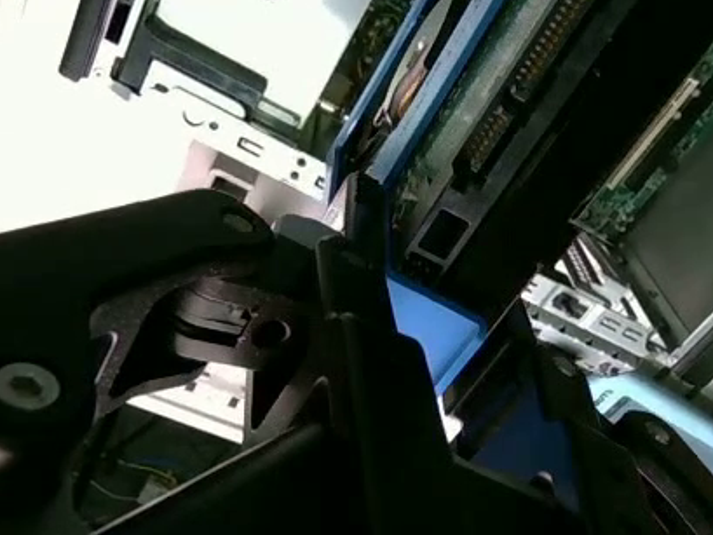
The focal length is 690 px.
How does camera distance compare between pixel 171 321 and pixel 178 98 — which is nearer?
pixel 171 321

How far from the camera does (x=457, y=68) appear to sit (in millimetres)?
145

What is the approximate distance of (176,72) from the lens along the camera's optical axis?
28.9 cm

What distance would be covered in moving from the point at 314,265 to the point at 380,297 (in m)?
0.01

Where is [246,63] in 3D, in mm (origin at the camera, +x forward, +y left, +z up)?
(300, 47, 87)

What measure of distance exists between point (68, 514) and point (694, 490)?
0.306 ft

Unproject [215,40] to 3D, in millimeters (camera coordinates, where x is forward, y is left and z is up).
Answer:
(295, 59, 95)

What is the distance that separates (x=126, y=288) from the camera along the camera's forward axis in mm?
88

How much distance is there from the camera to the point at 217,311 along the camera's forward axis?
107 mm

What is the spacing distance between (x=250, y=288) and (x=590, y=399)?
0.06m

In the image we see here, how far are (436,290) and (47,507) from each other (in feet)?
0.29

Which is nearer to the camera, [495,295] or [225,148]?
[495,295]

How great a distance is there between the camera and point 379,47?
0.43 meters

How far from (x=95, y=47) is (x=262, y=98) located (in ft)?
0.23

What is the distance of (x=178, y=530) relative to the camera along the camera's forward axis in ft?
0.22

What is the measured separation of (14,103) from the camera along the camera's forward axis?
0.47 m

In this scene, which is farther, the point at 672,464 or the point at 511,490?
the point at 672,464

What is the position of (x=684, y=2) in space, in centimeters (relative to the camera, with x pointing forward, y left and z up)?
(11.3, -5.4, 4.4)

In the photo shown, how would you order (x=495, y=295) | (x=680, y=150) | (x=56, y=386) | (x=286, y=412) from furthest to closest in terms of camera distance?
(x=680, y=150), (x=495, y=295), (x=286, y=412), (x=56, y=386)

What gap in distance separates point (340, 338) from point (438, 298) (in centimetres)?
4.8

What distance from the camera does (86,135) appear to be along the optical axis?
48.3cm

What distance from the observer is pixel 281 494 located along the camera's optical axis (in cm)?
7.5

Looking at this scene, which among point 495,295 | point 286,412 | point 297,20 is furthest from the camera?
point 297,20
